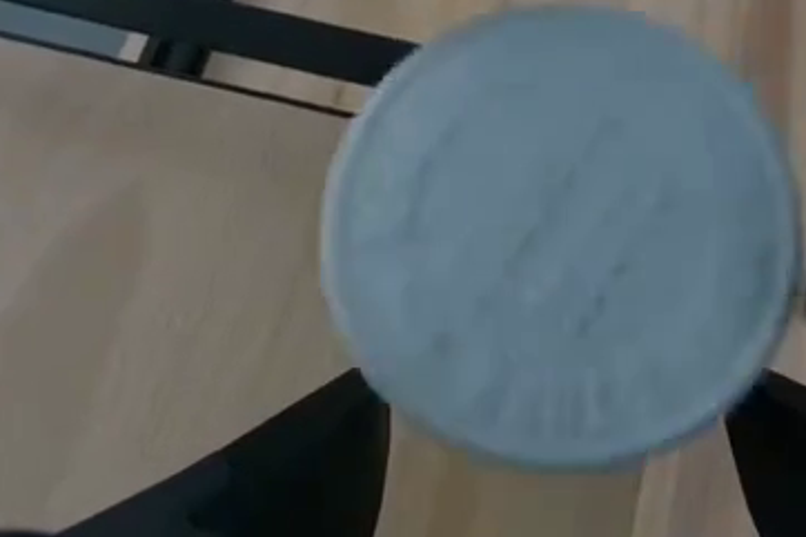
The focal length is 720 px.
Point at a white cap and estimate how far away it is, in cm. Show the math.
Location: (559, 243)
Edges: (323, 237), (798, 237)
Apparent size = 798 − 323 = 475 px
Actual size ≈ 4.3 cm
Depth = focal length × actual size ÷ apparent size = 720 × 4.3 ÷ 475 = 6.5 cm
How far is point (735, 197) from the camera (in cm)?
6.6
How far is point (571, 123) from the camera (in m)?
0.068
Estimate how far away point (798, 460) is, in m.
0.087
